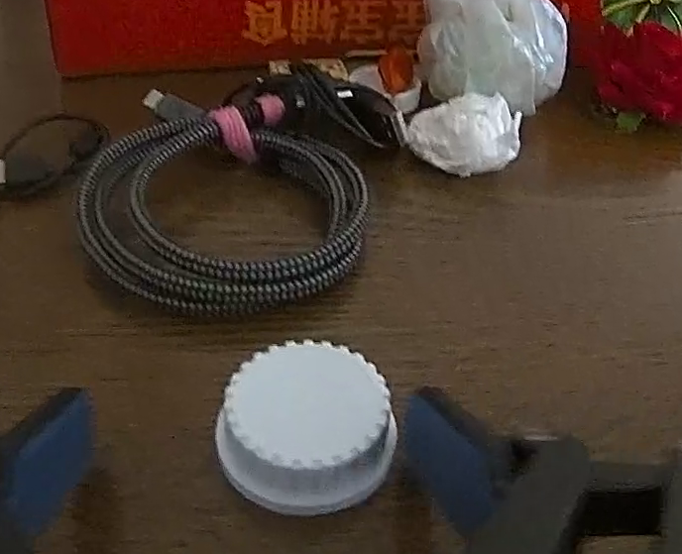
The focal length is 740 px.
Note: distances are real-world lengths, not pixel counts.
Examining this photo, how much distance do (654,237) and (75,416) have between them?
0.20m

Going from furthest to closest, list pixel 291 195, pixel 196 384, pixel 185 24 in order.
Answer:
pixel 185 24, pixel 291 195, pixel 196 384

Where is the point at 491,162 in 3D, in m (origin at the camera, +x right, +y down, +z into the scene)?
(0.054, -0.040, 0.258)

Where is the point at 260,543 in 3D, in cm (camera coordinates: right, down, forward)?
(-1.6, 5.9, 15.4)

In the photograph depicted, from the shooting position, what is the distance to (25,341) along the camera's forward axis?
194 millimetres

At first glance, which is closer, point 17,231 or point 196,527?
point 196,527

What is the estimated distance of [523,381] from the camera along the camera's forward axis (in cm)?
19.4

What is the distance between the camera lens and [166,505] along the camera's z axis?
0.16m

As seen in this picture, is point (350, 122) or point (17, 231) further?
point (350, 122)

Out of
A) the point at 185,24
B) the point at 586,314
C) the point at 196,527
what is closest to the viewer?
the point at 196,527

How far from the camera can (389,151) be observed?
275 millimetres

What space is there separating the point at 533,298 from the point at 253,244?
88 millimetres

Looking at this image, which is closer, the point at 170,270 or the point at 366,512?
the point at 366,512

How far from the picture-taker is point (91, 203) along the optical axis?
22.1cm

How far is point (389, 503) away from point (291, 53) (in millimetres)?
222

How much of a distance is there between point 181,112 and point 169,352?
0.11 metres

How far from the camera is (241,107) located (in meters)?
0.26

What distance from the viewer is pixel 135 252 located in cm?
22.1

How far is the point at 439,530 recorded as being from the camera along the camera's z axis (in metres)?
0.16

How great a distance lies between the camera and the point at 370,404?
0.523 ft

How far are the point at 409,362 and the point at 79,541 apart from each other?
9.6 cm

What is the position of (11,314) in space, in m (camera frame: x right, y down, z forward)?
(-0.096, 0.012, 0.202)

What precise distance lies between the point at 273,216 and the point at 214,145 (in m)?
0.04
